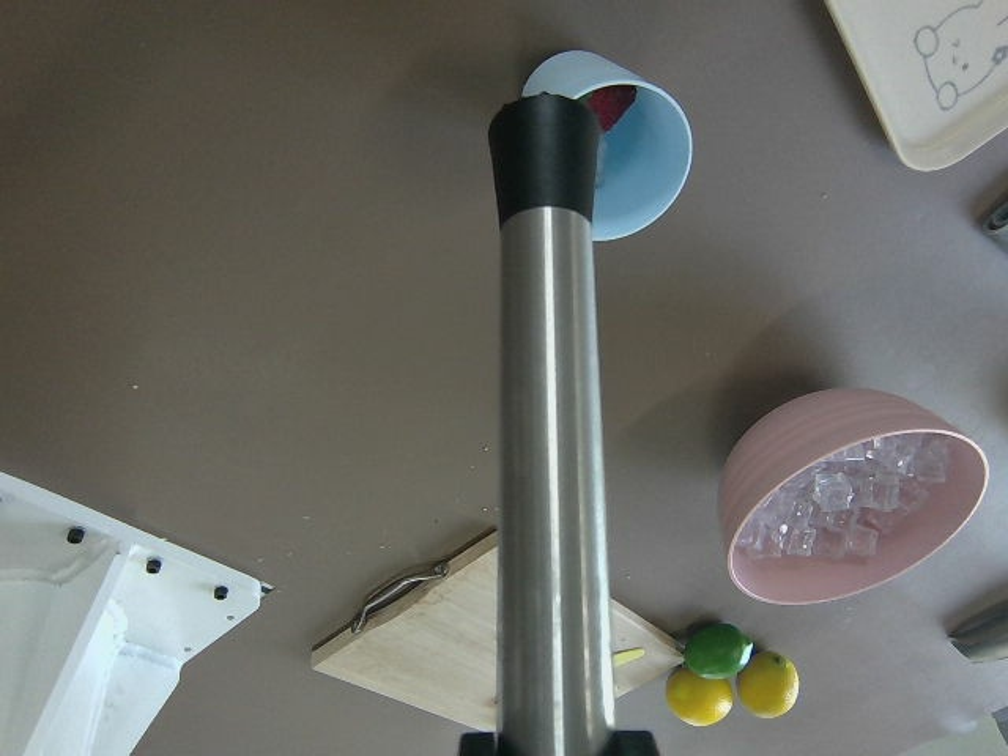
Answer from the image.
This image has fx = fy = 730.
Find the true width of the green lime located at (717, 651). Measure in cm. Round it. Best guess: 7 cm.
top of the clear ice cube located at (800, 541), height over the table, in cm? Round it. Its top is 7 cm up.
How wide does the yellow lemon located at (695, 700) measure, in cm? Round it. roughly 7 cm
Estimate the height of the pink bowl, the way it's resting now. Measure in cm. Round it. It's 9 cm tall.
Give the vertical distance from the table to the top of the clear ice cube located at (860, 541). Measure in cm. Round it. Its top is 7 cm up.
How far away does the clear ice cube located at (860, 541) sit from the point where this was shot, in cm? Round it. Estimated at 60 cm.
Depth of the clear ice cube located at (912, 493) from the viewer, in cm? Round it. Somewhere near 58 cm.
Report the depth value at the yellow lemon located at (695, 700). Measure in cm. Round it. It's about 80 cm away.
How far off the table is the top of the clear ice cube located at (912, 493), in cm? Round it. Its top is 7 cm up.
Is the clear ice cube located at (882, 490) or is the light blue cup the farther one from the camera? The clear ice cube is the farther one.
